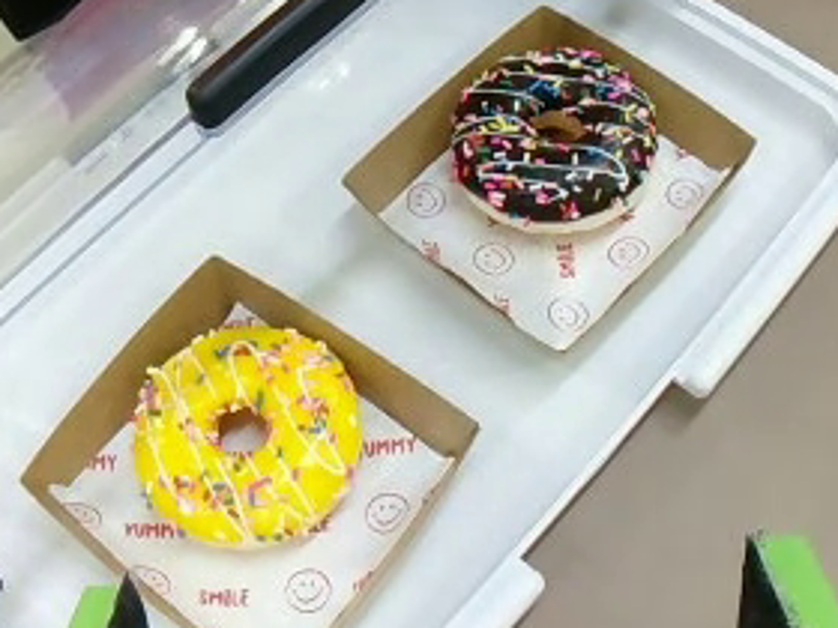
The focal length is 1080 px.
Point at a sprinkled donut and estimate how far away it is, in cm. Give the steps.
Position in the image: (552, 145)
Endpoints: (453, 139), (656, 139)
Size in pixels = 656 - 453 = 203 px
Physical size ≈ 9.1 cm
Distance from the camera = focal length * physical size / size in pixels = 1080 * 9.1 / 203 = 48.4 cm
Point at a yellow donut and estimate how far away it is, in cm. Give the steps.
Position in the image: (231, 497)
Endpoints: (136, 438), (360, 438)
Size in pixels = 360 - 136 = 224 px
Physical size ≈ 9.1 cm
Distance from the camera = focal length * physical size / size in pixels = 1080 * 9.1 / 224 = 43.9 cm
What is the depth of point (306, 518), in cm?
41.0
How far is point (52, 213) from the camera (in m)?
0.314
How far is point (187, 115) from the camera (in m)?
0.315
